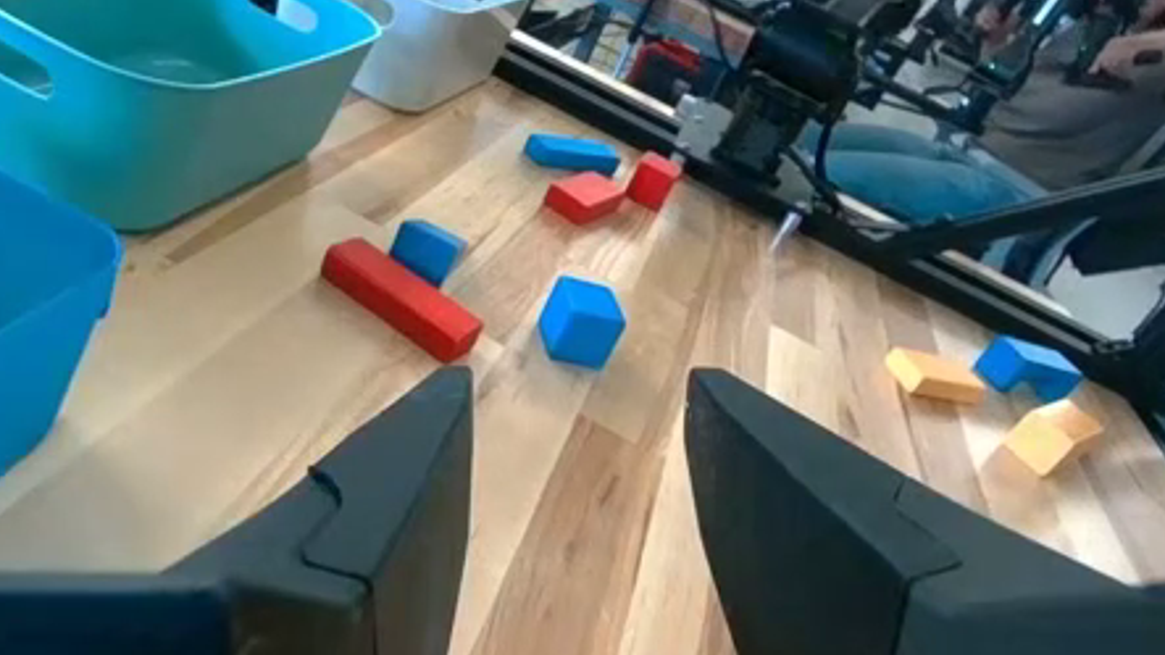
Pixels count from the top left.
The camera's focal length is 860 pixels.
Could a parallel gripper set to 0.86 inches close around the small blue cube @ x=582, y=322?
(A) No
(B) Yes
A
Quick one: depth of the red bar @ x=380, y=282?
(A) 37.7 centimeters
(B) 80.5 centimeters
A
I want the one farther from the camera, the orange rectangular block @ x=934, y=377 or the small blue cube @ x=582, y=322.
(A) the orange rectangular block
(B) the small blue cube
A
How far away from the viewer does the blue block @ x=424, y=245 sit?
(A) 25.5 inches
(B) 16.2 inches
B
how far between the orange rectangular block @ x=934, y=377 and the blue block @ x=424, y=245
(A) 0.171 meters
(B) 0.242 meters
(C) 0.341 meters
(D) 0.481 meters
C
